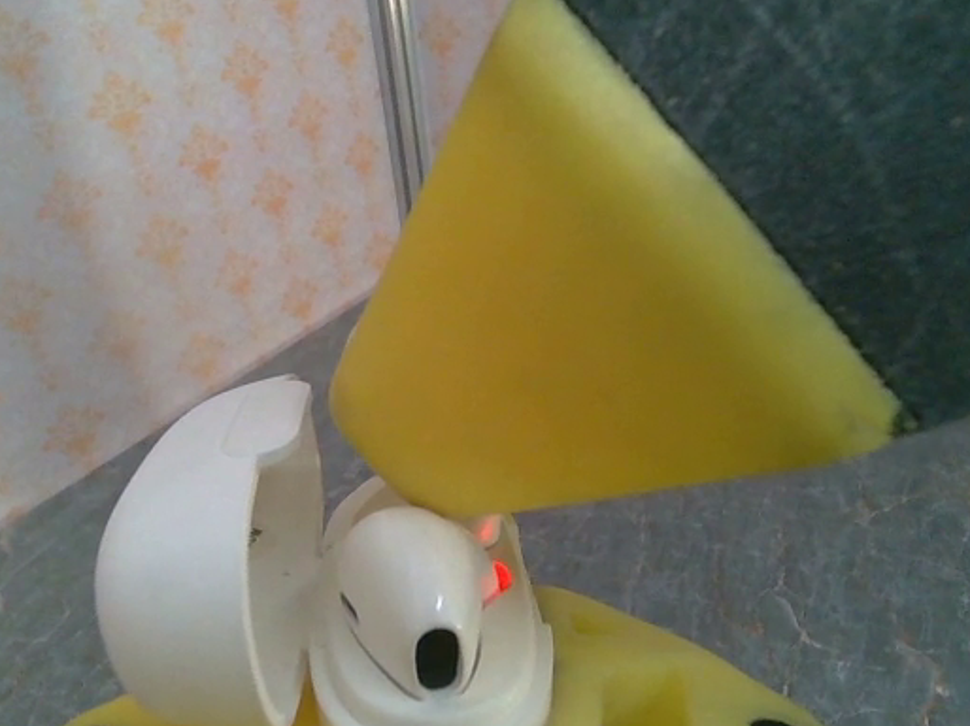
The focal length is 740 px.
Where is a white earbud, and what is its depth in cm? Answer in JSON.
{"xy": [414, 574], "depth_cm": 5.8}
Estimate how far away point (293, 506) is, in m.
0.074
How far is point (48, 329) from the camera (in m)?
0.622
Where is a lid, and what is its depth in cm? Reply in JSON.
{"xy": [208, 559], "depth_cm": 5.3}
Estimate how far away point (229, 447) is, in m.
0.065
